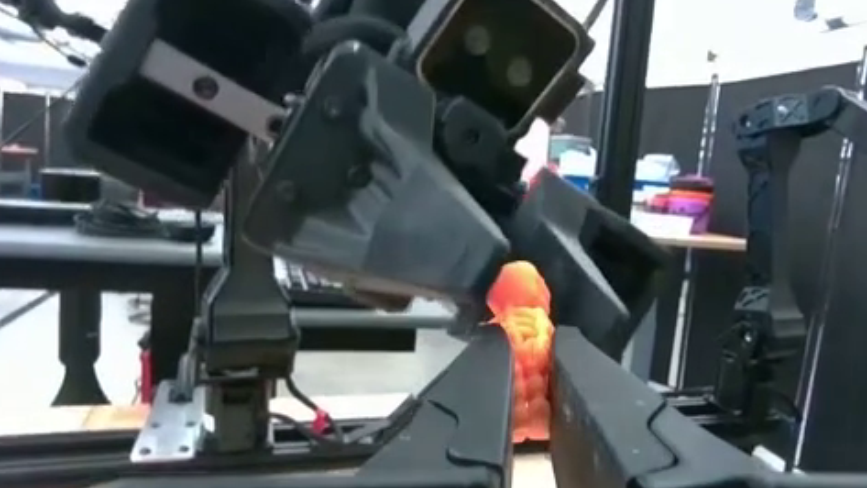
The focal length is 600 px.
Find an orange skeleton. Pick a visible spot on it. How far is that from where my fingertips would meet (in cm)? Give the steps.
Where the fingertips would meet: at (531, 355), depth: about 11.0 cm
Orange skeleton: at (517, 298), depth: about 10.6 cm
Forward = object depth - fingertip depth = 10.6 - 11.0 = -0.4 cm
Right of the fingertips: about -0.3 cm
Down from the fingertips: about -1.1 cm
Straight-line distance = sqrt(forward^2 + right^2 + down^2) = sqrt((-0.4)^2 + (-0.3)^2 + (-1.1)^2) = 1.2 cm
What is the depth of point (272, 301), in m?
0.516
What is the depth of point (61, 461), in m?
0.485
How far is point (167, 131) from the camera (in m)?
0.157
